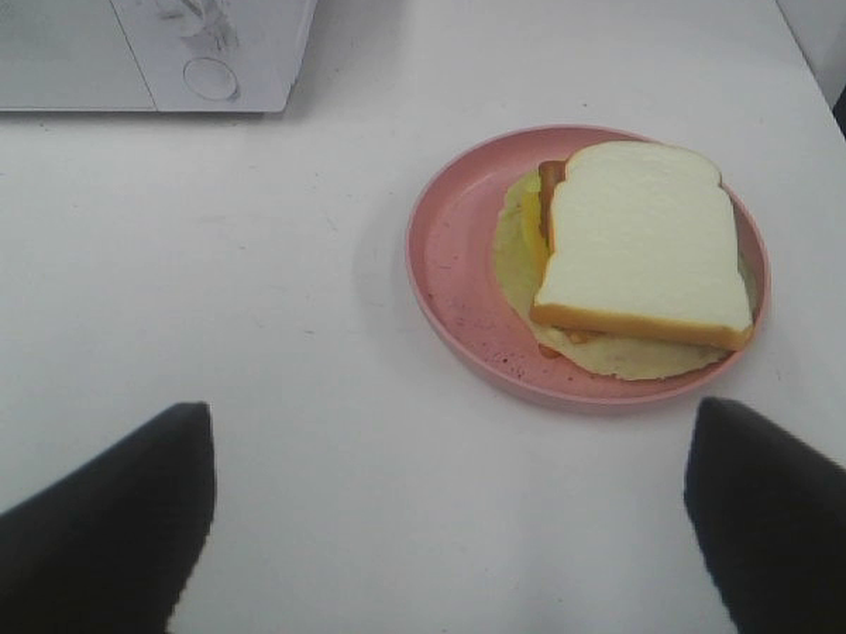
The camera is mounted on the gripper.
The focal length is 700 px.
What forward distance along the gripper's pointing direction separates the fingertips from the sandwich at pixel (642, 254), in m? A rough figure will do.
0.26 metres along the approach axis.
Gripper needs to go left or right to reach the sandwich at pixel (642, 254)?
Easy: right.
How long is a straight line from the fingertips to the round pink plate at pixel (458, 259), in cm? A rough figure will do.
33 centimetres from the fingertips.
